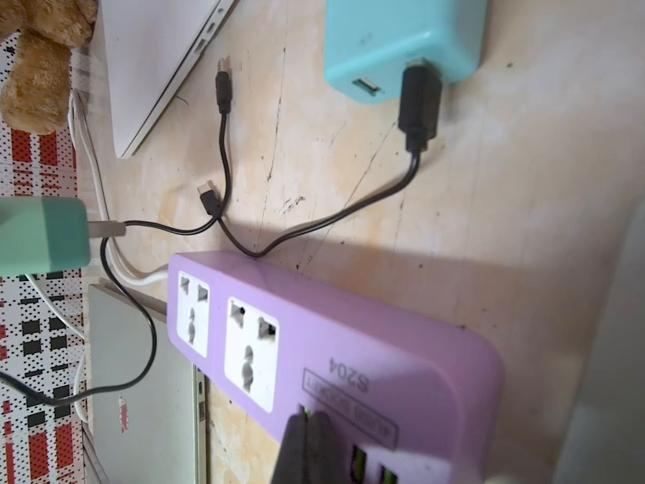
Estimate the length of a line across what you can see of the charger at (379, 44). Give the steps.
Physical span ≈ 4.3 cm
Endpoints: (324, 44), (481, 44)
Span in the image = 481 - 324 = 157 px
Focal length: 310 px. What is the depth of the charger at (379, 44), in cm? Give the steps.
Depth = focal length · physical span / span in the image = 310 · 4.3 / 157 = 8.5 cm
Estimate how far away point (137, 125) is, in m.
0.251
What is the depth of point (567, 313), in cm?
7.9
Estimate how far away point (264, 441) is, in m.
0.170
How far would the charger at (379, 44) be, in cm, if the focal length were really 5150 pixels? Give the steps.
Depth = focal length · physical span / span in the image = 5150 · 4.3 / 157 = 141.1 cm
